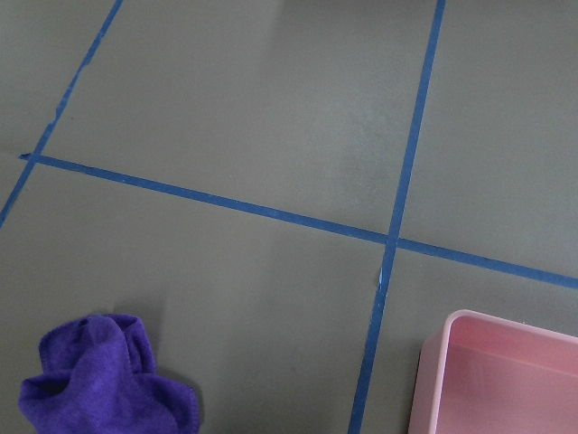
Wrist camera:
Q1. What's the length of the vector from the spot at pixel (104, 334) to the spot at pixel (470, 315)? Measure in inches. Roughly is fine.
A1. Around 11 in

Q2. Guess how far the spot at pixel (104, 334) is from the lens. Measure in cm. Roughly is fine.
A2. Around 34 cm

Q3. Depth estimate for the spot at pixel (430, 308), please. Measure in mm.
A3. Around 380 mm

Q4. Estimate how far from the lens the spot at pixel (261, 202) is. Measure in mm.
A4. Around 427 mm

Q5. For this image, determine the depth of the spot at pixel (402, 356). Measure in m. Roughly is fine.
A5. Around 0.37 m

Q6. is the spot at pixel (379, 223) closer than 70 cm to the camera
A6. Yes

